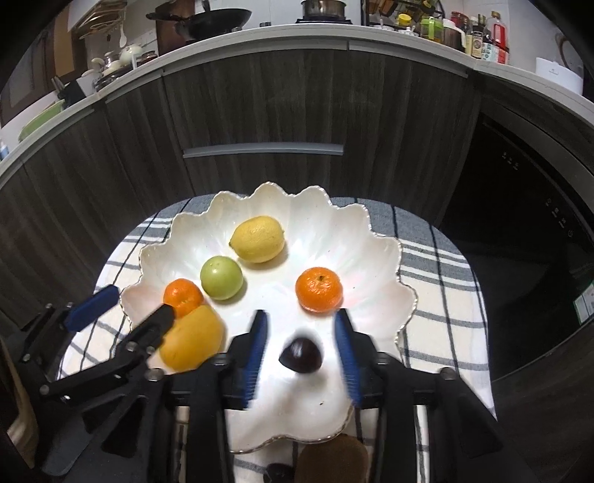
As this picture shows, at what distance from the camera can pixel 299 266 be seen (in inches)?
10.89

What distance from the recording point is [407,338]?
217 millimetres

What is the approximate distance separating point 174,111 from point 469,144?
3.180ft

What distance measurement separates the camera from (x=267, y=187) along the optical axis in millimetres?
283

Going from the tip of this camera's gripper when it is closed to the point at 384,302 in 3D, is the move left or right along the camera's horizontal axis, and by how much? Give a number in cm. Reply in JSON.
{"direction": "right", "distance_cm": 7.7}

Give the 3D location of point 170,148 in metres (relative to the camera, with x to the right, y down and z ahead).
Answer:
(-0.497, -0.413, 0.703)

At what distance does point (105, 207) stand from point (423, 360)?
45.87 inches

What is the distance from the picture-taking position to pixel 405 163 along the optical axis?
2.105 feet

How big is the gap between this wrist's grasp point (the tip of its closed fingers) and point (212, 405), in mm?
80

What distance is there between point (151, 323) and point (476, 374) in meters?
0.309

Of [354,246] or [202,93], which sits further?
[202,93]

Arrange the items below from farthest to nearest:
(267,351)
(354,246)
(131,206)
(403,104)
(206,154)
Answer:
(131,206) → (206,154) → (403,104) → (354,246) → (267,351)

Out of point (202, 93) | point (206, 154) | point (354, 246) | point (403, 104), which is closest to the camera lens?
point (354, 246)

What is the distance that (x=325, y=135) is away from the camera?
2.058 feet

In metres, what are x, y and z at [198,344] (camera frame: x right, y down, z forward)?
(-0.090, 0.078, 0.177)

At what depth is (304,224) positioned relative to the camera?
286mm

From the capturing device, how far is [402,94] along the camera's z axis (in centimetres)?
47.6

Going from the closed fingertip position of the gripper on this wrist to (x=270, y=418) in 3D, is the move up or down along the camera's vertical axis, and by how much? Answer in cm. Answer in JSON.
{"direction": "down", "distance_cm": 9.6}

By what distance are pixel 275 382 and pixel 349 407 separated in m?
0.083

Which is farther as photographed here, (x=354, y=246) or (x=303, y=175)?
(x=303, y=175)

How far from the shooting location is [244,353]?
84 mm

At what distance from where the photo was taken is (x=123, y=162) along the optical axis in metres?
0.748

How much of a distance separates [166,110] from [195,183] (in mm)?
330

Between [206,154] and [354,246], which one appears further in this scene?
[206,154]

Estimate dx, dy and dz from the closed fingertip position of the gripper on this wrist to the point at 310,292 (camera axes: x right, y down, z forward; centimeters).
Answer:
(0.8, -0.2, 8.8)

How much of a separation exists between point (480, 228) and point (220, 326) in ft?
2.388

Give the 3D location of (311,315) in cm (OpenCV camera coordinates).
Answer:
(1.2, 6.2, 23.5)
